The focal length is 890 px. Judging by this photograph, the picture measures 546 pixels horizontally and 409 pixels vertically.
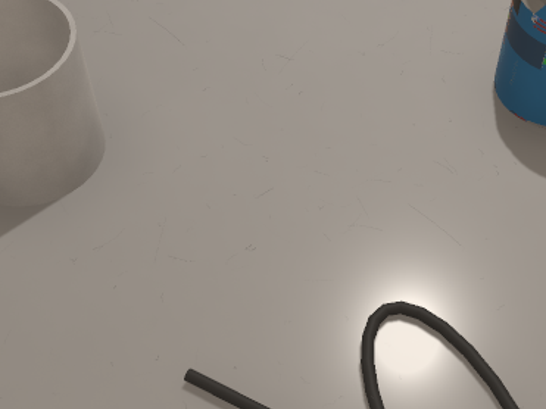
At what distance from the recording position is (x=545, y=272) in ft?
1.531

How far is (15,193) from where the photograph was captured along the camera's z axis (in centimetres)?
49.7

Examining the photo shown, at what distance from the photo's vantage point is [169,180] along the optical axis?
51.5 cm

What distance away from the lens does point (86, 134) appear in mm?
499

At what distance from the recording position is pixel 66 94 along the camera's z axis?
469 millimetres
